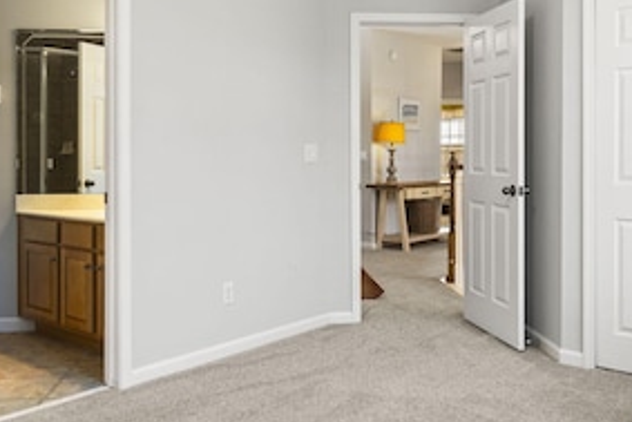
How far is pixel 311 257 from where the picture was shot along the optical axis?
4.53 metres

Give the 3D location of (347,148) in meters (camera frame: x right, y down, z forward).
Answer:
(0.22, -0.43, 4.62)

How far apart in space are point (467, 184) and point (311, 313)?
1370 millimetres

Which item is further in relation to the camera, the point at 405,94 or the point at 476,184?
the point at 405,94

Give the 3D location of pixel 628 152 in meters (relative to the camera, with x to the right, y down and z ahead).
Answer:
(1.63, -0.31, 3.52)

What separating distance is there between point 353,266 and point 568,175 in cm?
158

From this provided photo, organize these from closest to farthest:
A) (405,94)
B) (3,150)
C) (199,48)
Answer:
(199,48), (3,150), (405,94)

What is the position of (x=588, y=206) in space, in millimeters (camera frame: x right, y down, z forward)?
(1466, -30, 3660)

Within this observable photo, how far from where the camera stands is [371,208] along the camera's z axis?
8486 mm

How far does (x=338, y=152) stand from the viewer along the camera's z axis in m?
4.62

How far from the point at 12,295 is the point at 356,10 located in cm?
292

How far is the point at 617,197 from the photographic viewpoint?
357 cm

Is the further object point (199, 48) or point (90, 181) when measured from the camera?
point (90, 181)

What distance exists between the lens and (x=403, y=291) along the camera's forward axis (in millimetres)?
5735

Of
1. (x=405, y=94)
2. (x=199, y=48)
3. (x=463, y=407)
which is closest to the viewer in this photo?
(x=463, y=407)

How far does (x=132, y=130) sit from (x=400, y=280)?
346 cm

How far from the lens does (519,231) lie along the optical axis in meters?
3.95

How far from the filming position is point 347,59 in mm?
4574

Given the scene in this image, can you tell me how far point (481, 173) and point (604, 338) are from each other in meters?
1.30

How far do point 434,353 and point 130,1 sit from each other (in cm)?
250

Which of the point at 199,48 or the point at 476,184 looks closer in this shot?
the point at 199,48

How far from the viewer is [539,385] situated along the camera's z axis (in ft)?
11.1

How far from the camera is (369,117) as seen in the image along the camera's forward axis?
27.7ft
